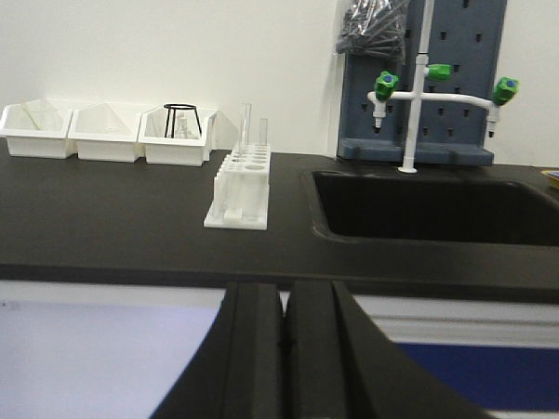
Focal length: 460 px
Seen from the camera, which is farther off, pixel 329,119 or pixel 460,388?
Pixel 329,119.
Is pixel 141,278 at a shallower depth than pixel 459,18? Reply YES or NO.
YES.
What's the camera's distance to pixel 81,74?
Around 123.8 cm.
